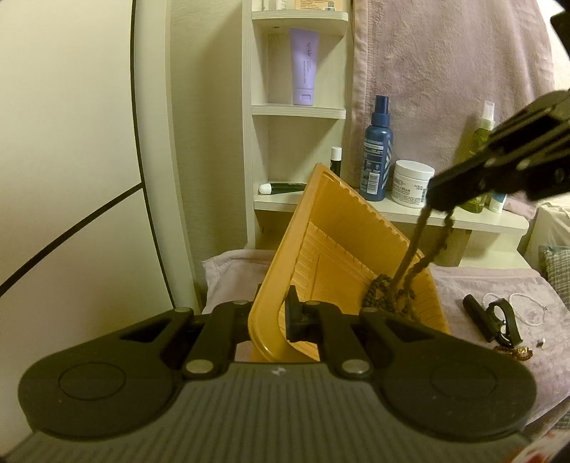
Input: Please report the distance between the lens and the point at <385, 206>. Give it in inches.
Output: 14.1
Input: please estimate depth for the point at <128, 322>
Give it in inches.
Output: 16.0
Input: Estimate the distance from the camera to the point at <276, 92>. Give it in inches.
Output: 14.5
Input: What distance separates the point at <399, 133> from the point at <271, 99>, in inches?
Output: 8.0
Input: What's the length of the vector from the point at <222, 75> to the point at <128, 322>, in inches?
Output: 18.3
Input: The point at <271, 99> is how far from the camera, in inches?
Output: 14.8
